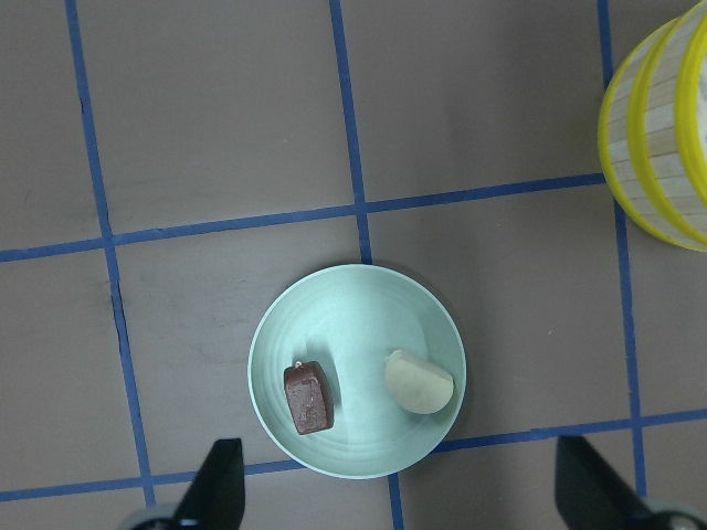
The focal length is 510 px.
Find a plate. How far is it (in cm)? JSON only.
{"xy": [345, 317], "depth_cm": 48.4}
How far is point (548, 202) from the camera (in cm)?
47.7
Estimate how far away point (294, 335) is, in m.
0.486
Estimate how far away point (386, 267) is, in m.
0.484
